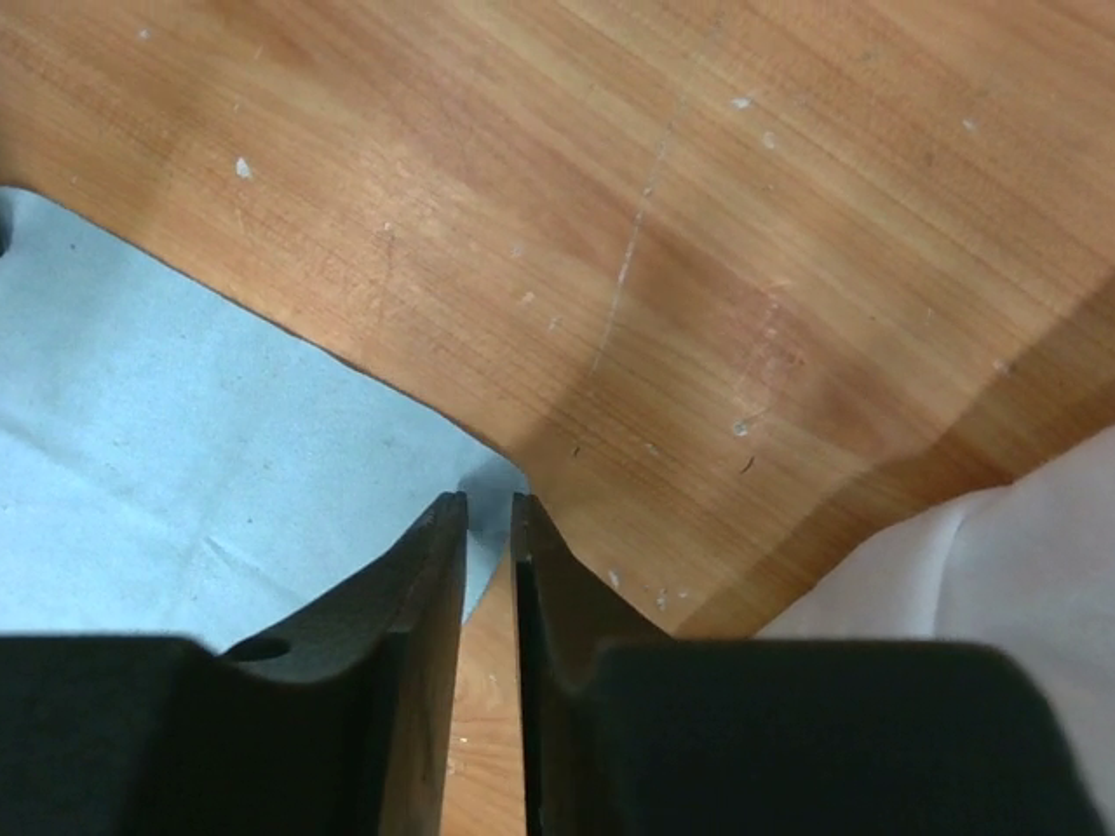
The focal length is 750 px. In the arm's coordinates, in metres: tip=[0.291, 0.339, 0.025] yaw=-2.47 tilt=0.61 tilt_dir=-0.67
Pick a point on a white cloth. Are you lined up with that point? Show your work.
White cloth: pixel (1086, 566)
Going straight down, the gripper lands at: (491, 504)
Offset right in the picture ≈ 0.090 m
Offset up in the picture ≈ 0.012 m (measured in the arm's xy plane; from this camera angle, the point appears below the landing spot)
Picture right, in the arm's axes = (cos(yaw), sin(yaw)) = (cos(-2.47), sin(-2.47)) = (-0.783, -0.622)
Picture up, in the arm's axes = (-sin(yaw), cos(yaw)) = (0.622, -0.783)
Move = offset right × picture right + offset up × picture up = 0.090 × (-0.783, -0.622) + 0.012 × (0.622, -0.783) = (-0.063, -0.065) m
Goal = tip + move = (0.291, 0.339) + (-0.063, -0.065) = (0.228, 0.274) m
Length of the move = √((-0.063)² + (-0.065)²) = 0.091 m
Lined up (within 0.02 m)? 0.091 ≥ 0.02, so no
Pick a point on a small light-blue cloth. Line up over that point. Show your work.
Small light-blue cloth: pixel (157, 469)
Going straight down, the gripper lands at: (491, 504)
Offset right in the picture ≈ -0.074 m
Offset up in the picture ≈ 0.003 m
Picture right, in the arm's axes = (cos(yaw), sin(yaw)) = (cos(-2.47), sin(-2.47)) = (-0.783, -0.622)
Picture up, in the arm's axes = (-sin(yaw), cos(yaw)) = (0.622, -0.783)
Move = offset right × picture right + offset up × picture up = -0.074 × (-0.783, -0.622) + 0.003 × (0.622, -0.783) = (0.060, 0.044) m
Goal = tip + move = (0.291, 0.339) + (0.060, 0.044) = (0.351, 0.383) m
Length of the move = √(0.060² + 0.044²) = 0.074 m
Lined up before the move (within 0.02 m)? 0.074 ≥ 0.02, so no
